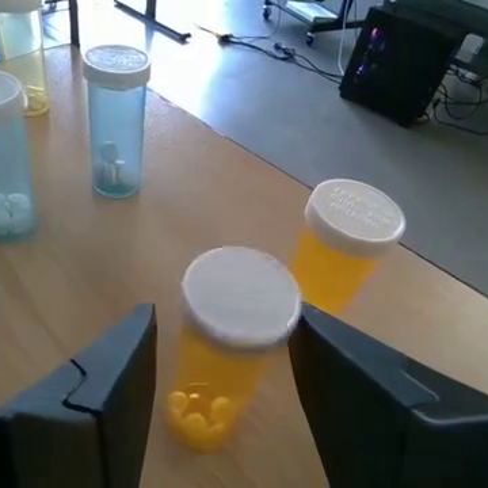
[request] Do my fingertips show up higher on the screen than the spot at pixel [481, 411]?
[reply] yes
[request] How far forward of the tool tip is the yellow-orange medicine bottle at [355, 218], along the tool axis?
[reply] approx. 0.02 meters
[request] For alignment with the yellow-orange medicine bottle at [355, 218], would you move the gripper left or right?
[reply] right
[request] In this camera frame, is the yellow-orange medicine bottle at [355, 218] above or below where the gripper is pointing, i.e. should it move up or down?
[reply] up
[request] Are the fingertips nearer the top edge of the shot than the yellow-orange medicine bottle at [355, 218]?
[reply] no
